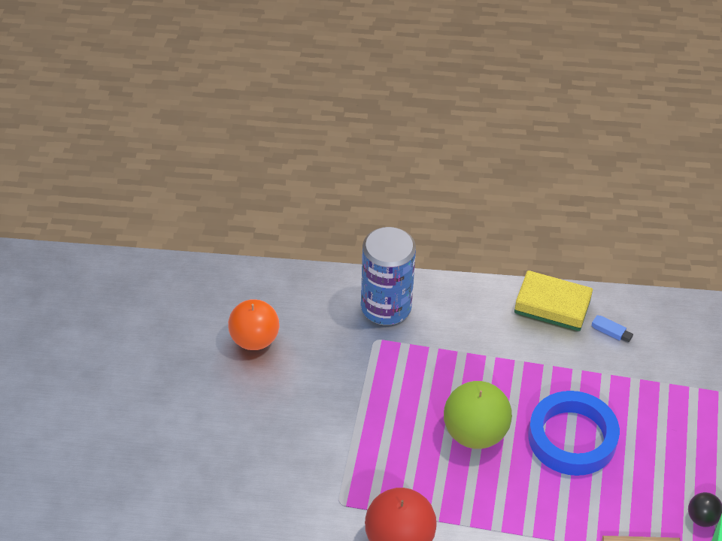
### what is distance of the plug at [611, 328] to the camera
1.93 m

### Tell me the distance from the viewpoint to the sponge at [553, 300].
1.93 m

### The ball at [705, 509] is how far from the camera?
1.72 m

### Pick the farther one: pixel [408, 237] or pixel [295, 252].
Pixel [295, 252]

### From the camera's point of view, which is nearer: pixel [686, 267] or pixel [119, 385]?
Pixel [119, 385]

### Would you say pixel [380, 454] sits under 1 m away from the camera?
No

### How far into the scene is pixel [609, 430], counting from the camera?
1.80 m

